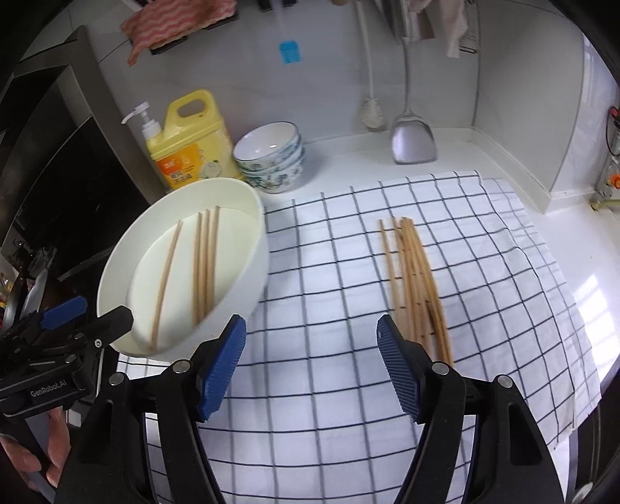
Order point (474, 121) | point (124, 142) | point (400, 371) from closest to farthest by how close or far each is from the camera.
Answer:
1. point (400, 371)
2. point (124, 142)
3. point (474, 121)

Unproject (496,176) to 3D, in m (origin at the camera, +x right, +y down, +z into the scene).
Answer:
(0.380, -0.180, 0.356)

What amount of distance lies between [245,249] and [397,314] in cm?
21.0

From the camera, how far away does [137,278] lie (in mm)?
328

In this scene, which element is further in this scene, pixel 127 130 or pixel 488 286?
pixel 127 130

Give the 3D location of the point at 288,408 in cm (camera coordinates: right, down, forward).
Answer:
(-2.4, 14.6, 21.0)

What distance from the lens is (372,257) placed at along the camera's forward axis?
11.81 inches

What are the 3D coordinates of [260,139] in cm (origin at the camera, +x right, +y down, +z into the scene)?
(-9.2, -22.7, 38.3)

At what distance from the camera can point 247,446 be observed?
0.19 meters

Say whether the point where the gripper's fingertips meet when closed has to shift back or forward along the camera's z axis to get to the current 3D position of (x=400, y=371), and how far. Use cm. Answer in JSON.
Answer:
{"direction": "back", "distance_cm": 4.5}

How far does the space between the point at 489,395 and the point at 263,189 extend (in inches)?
16.10

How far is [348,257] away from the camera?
0.31 meters

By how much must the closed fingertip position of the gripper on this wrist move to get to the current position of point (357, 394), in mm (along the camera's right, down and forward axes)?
(45, 92, 79)

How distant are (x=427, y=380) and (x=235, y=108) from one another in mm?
472

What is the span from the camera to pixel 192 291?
0.953 feet

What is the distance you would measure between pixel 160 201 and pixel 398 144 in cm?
43.3

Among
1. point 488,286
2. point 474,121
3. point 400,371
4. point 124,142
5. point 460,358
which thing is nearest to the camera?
point 400,371

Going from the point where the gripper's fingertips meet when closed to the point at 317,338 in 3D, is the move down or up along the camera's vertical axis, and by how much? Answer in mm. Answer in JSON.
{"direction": "down", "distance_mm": 44}

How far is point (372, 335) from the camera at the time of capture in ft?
0.80

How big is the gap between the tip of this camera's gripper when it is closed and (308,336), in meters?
0.13

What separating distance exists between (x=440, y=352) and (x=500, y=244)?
7.54 inches

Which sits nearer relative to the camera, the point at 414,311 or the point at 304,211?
the point at 414,311

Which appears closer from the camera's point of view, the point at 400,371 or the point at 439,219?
the point at 400,371

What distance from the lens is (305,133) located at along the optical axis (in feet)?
1.38

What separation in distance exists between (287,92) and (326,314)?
38.2 centimetres

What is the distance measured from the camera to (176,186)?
36.7 cm

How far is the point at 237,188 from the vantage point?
0.33 m
